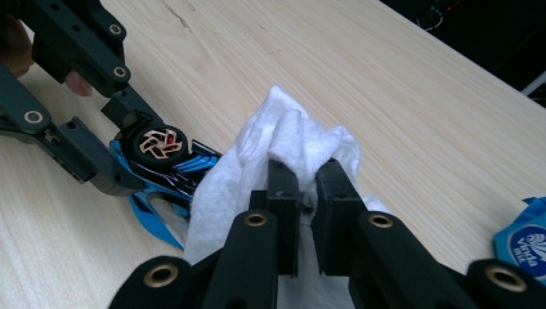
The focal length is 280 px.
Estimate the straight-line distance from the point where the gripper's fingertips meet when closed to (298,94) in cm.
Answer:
16.1

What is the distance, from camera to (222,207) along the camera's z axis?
93mm

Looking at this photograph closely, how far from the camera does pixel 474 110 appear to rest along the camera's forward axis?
0.314 m

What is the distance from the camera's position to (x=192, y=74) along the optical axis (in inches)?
9.69

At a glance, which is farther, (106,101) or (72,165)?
(106,101)

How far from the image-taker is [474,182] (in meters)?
0.241

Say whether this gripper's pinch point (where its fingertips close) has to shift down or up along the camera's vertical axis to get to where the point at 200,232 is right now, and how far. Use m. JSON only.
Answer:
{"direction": "down", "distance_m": 0.019}

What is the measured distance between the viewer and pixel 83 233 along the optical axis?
5.85 inches

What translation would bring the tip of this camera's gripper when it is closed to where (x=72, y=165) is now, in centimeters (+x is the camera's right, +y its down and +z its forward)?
(-9.2, -0.2, 0.3)

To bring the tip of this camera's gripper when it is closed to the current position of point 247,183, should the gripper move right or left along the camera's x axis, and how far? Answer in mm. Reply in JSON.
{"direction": "left", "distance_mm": 17}

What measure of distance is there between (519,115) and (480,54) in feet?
4.350

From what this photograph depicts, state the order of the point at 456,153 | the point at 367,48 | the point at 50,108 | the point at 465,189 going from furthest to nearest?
the point at 367,48 → the point at 456,153 → the point at 465,189 → the point at 50,108

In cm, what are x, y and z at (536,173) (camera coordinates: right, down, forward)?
(25.4, 1.8, 26.8)

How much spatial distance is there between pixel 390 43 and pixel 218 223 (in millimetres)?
372

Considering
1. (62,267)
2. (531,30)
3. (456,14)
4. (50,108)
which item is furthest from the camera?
(456,14)

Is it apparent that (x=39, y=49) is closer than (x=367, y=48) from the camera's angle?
Yes

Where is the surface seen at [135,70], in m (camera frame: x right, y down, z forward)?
(-0.115, -0.071, 0.233)

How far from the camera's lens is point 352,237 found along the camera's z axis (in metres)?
0.072

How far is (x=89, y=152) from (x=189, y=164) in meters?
0.039

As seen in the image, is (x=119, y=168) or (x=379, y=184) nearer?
(x=119, y=168)

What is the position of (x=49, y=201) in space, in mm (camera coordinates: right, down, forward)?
(-124, 26, 155)

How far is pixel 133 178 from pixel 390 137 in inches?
8.49

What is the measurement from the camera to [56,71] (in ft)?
0.486

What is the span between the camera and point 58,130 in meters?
0.108

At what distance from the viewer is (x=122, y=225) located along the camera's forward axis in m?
0.156

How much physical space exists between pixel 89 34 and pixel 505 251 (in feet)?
0.894

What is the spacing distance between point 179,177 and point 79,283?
7.9 cm
